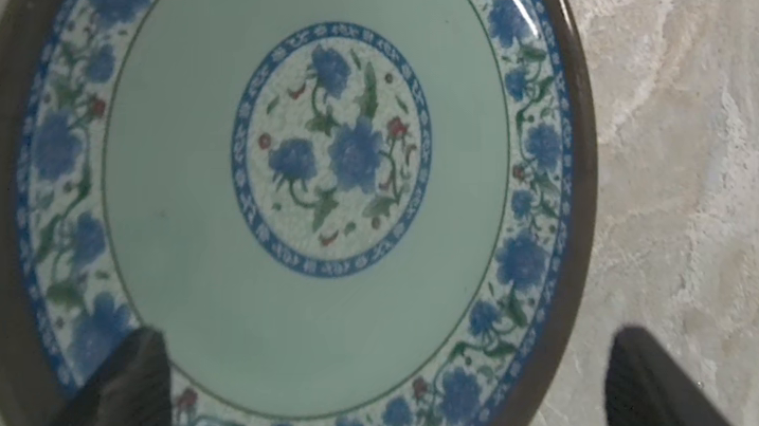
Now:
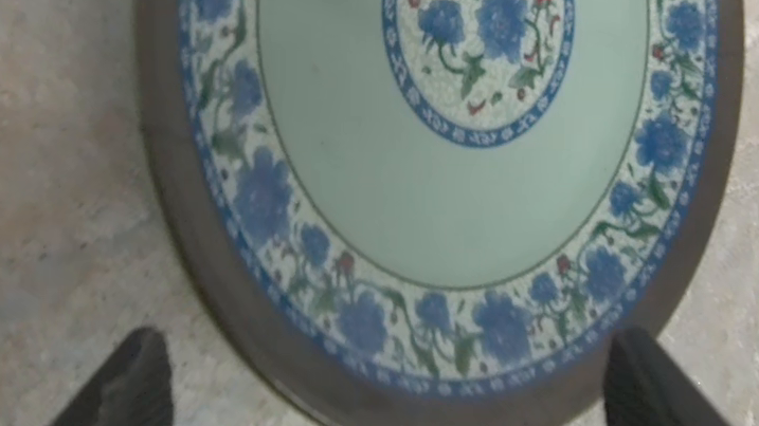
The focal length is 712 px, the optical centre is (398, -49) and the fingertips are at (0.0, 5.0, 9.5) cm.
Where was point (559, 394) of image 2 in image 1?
out of view
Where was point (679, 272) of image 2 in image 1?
[533, 387]
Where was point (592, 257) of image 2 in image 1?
[448, 378]
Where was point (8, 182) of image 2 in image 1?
out of view
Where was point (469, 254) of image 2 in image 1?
[320, 382]
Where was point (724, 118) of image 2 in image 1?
[579, 232]
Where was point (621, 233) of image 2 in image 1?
[479, 352]
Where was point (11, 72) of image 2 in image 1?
out of view
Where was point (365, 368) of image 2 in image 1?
out of view
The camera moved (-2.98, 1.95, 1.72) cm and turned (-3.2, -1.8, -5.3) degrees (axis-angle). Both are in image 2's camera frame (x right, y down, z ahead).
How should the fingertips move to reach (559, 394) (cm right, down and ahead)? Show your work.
In image 1: out of view, so can't triangulate
Depth ≈ 14.0 cm
Right of the camera ≈ 3.2 cm
Down from the camera ≈ 8.2 cm
Offset = (right, down, depth) - fingertips = (3.2, 8.2, 14.0) - (0.0, 5.0, 9.5) = (3.2, 3.2, 4.5) cm
Would closing now pinch that exact spot? no
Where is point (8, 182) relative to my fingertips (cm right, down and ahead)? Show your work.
In image 1: out of view, so can't triangulate
Depth ≈ 10.3 cm
Right of the camera ≈ -5.6 cm
Down from the camera ≈ 3.1 cm
Offset = (right, down, depth) - fingertips = (-5.6, 3.1, 10.3) - (0.0, 5.0, 9.5) = (-5.6, -1.9, 0.8) cm
Would closing now pinch that exact spot? no
